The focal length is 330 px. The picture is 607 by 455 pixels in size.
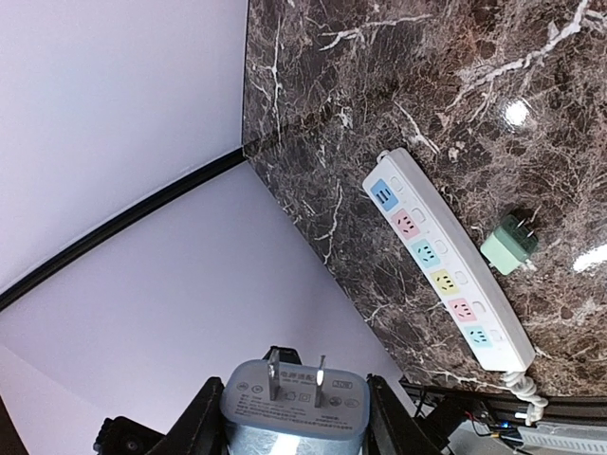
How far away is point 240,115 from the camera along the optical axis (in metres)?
0.728

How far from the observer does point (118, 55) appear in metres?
0.393

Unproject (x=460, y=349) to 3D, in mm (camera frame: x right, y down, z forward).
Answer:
(257, 187, 435)

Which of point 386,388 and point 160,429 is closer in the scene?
point 386,388

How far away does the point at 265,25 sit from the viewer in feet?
1.377

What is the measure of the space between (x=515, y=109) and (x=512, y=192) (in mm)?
78

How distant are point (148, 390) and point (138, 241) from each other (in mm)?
366

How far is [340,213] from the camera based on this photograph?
1.804 feet

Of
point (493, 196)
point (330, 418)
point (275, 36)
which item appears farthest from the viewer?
point (275, 36)

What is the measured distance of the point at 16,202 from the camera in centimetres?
46.6

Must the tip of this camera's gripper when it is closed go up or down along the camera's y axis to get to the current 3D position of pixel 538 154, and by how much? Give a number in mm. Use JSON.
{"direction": "up", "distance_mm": 111}

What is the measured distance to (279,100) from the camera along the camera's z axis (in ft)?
1.685

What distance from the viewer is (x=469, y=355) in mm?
421

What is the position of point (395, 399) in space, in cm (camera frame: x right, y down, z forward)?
(2.7, 4.6, 7.6)

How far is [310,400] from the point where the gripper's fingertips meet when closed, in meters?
0.011

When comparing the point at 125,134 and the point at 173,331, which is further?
the point at 173,331

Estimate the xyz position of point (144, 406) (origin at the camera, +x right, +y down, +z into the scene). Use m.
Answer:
(-0.347, 0.411, 0.621)

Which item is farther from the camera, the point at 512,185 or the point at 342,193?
the point at 342,193

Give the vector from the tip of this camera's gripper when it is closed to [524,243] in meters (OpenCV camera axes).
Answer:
(0.202, -0.039, 0.144)

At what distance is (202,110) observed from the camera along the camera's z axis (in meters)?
0.632

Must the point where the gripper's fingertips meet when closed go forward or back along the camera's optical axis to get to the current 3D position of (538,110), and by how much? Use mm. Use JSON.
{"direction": "forward", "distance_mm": 93}

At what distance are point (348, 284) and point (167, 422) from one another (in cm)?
52.5

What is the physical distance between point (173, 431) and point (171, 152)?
710mm

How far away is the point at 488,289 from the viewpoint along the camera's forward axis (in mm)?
303

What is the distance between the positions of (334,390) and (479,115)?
10.02 inches

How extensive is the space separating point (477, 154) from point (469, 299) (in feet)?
0.534

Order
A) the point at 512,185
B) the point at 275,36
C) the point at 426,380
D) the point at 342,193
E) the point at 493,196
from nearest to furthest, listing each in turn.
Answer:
1. the point at 512,185
2. the point at 493,196
3. the point at 275,36
4. the point at 342,193
5. the point at 426,380
